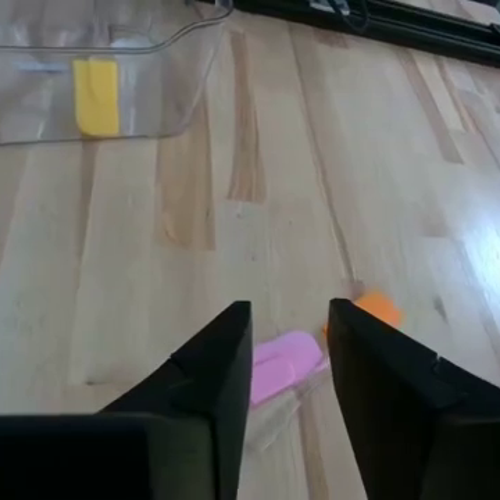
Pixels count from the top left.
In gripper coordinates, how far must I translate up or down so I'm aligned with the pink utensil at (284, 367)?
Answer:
Down: 11.0 centimetres.
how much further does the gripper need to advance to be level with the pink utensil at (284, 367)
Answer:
13.9 centimetres.
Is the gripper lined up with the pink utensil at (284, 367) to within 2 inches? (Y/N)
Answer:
N.
